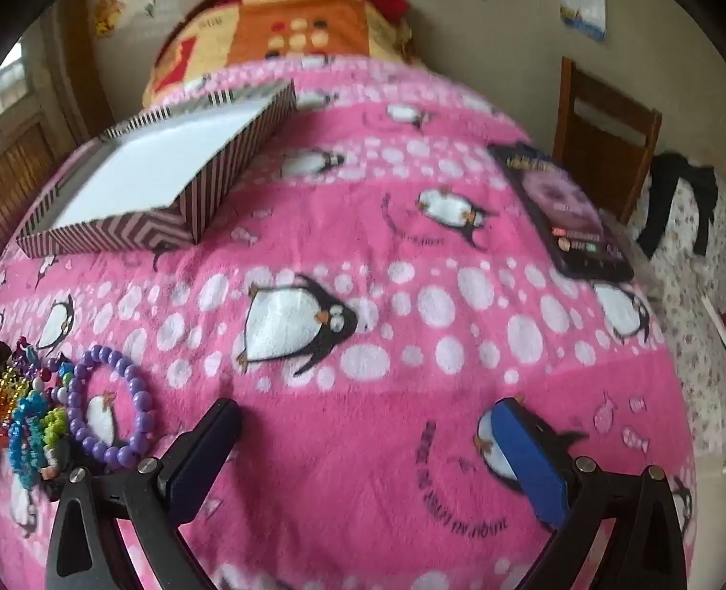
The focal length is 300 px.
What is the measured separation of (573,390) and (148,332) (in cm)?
21.8

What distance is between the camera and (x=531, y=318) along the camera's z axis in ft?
0.434

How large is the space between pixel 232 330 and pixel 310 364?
0.042 metres

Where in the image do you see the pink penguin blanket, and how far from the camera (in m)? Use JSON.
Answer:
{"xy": [359, 245], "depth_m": 0.160}

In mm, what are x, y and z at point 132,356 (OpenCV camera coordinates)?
(-122, 30, 119)

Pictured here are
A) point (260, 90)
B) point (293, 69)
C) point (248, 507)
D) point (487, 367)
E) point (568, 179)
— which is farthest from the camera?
point (293, 69)

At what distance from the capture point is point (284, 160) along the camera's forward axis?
0.219 meters

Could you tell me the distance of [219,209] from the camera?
181mm

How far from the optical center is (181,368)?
0.379 feet

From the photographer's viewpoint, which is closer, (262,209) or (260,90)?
(262,209)

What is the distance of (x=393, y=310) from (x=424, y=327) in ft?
0.053

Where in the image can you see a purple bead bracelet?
(108, 403)

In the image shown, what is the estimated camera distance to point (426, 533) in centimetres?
7.8

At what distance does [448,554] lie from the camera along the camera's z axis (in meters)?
0.072

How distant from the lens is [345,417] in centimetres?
10.6

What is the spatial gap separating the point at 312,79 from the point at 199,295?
13.36 inches

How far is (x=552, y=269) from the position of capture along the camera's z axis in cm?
15.3

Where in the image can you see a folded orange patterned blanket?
(283, 30)

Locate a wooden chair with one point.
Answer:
[604, 135]

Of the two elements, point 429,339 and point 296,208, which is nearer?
point 429,339

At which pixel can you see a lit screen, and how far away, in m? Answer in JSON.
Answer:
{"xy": [564, 212], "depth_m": 0.182}

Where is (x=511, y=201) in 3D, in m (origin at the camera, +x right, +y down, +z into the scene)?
(0.109, -0.071, 0.191)
